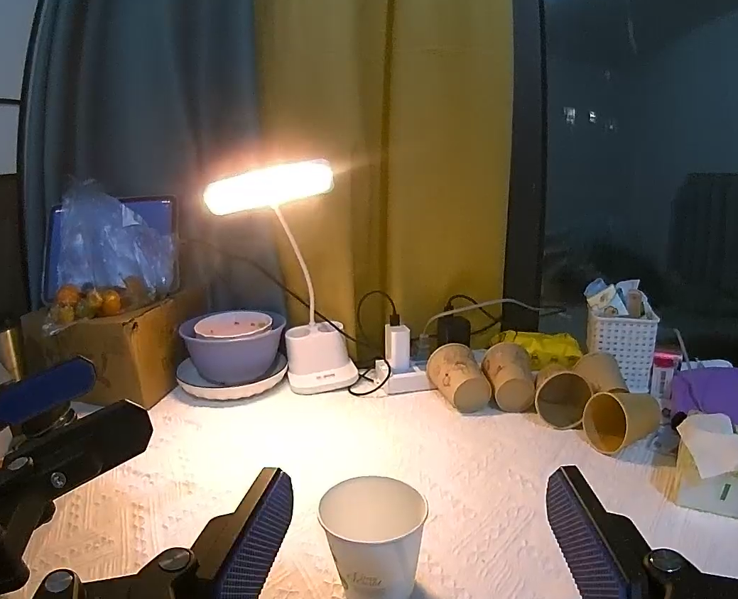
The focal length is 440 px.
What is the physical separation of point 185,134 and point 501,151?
505mm

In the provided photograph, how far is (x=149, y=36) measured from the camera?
0.58 metres

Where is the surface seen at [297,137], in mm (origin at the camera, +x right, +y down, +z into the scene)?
(-102, -226, 576)

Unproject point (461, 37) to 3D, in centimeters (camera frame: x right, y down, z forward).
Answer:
(11.3, -36.4, 51.5)

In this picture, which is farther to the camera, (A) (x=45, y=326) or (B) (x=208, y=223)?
(B) (x=208, y=223)

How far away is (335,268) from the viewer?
2.097 feet

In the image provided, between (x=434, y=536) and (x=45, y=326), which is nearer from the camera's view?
(x=434, y=536)

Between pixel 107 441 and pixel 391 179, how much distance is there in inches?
21.59

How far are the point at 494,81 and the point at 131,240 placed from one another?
0.57 metres

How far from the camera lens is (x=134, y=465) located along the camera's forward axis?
0.42m

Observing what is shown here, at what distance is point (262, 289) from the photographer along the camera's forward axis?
685 mm

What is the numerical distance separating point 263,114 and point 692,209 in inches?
29.79

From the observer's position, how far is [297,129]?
57.3 cm

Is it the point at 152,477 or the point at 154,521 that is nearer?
the point at 154,521

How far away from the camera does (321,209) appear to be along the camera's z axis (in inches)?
23.94

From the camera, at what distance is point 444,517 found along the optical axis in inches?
13.59

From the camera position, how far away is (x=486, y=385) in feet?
1.73

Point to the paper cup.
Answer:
[373,540]
